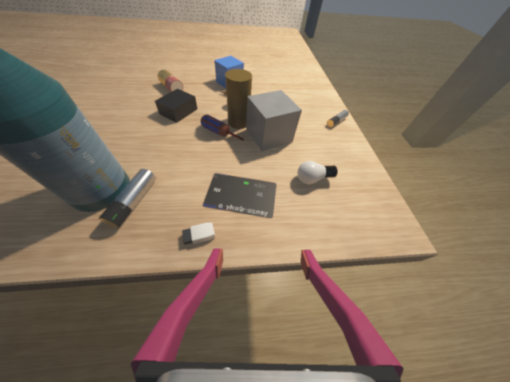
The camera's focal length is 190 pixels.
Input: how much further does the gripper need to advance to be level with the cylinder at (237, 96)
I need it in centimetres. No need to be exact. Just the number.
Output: 15
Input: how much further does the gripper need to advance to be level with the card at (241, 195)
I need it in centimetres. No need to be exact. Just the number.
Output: 8
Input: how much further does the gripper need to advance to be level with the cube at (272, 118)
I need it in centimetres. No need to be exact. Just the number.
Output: 12
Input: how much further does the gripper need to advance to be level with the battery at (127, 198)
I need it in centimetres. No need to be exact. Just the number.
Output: 4
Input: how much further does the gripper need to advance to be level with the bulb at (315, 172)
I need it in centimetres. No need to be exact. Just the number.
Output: 9
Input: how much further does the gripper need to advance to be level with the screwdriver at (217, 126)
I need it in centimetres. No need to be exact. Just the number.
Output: 16
